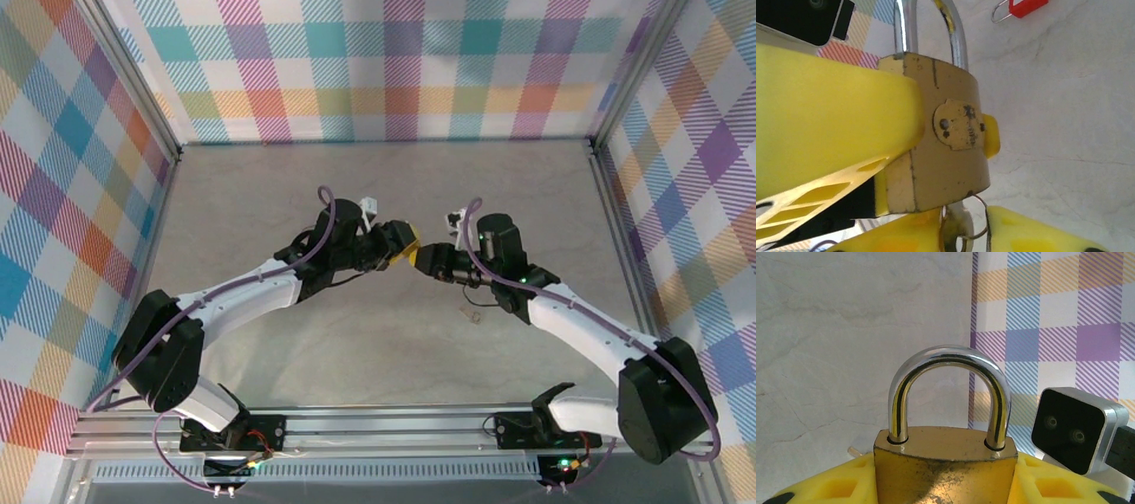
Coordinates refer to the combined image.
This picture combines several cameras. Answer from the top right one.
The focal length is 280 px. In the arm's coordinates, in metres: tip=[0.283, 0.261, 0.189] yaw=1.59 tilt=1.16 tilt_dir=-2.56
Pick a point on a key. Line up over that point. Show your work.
Key: pixel (961, 238)
Spot straight below the gripper: (964, 220)
Error right in the picture ≈ -0.001 m
Error up in the picture ≈ -0.006 m
Picture right, in the arm's axes = (cos(yaw), sin(yaw)) = (cos(1.59), sin(1.59)) = (-0.019, 1.000)
Picture up, in the arm's axes = (-sin(yaw), cos(yaw)) = (-1.000, -0.019)
Move = error right × picture right + error up × picture up = -0.001 × (-0.019, 1.000) + (-0.006) × (-1.000, -0.019) = (0.006, -0.001) m
Target = tip + move = (0.283, 0.261) + (0.006, -0.001) = (0.289, 0.260) m
Length of the move = √(0.006² + (-0.001)²) = 0.006 m
Lined up before moving (within 0.02 m)? 0.006 < 0.02, so yes
